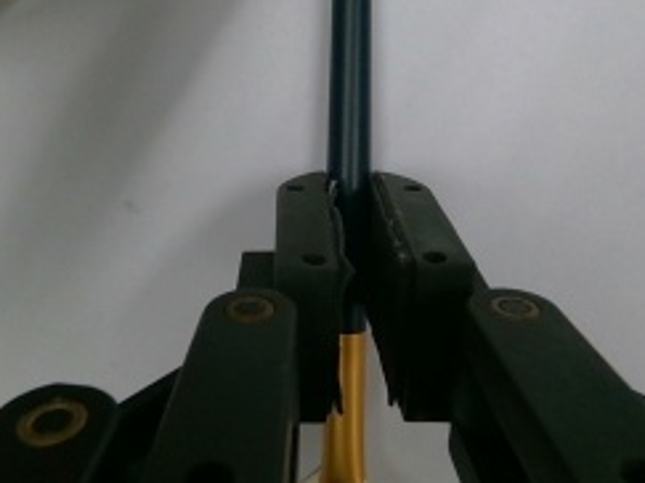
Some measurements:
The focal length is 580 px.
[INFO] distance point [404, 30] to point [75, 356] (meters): 0.087
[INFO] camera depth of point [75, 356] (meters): 0.111
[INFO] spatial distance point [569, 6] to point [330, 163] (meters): 0.052
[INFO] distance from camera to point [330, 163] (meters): 0.100
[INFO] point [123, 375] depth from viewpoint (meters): 0.112
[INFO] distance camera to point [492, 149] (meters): 0.107
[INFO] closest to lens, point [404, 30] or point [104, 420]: point [104, 420]
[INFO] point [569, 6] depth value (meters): 0.104
